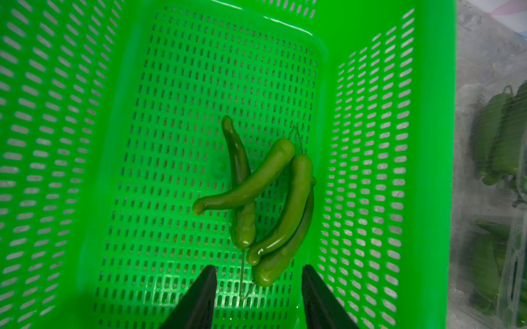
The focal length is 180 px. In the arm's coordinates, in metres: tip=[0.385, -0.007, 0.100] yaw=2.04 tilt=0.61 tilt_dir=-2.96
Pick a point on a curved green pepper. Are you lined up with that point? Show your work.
Curved green pepper: pixel (279, 235)
Spot straight below the gripper: (246, 242)
Error right in the picture ≈ 0.026 m
Error up in the picture ≈ 0.005 m
Picture right, in the arm's axes = (cos(yaw), sin(yaw)) = (cos(2.04), sin(2.04)) = (-0.452, 0.892)
Picture up, in the arm's axes = (-sin(yaw), cos(yaw)) = (-0.892, -0.452)
Move = error right × picture right + error up × picture up = 0.026 × (-0.452, 0.892) + 0.005 × (-0.892, -0.452) = (-0.016, 0.021) m
Goal = tip + move = (0.385, -0.007) + (-0.016, 0.021) = (0.369, 0.014) m
Distance to move = √((-0.016)² + 0.021²) = 0.026 m
Lined up (within 0.02 m)? 0.026 ≥ 0.02, so no
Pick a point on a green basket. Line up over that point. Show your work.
Green basket: pixel (123, 78)
Spot straight below the gripper: (246, 242)
Error right in the picture ≈ -0.105 m
Error up in the picture ≈ 0.129 m
Picture right, in the arm's axes = (cos(yaw), sin(yaw)) = (cos(2.04), sin(2.04)) = (-0.452, 0.892)
Picture up, in the arm's axes = (-sin(yaw), cos(yaw)) = (-0.892, -0.452)
Move = error right × picture right + error up × picture up = -0.105 × (-0.452, 0.892) + 0.129 × (-0.892, -0.452) = (-0.068, -0.152) m
Goal = tip + move = (0.385, -0.007) + (-0.068, -0.152) = (0.317, -0.159) m
Distance to move = √((-0.068)² + (-0.152)²) = 0.167 m
Lined up before moving (within 0.02 m)? 0.167 ≥ 0.02, so no
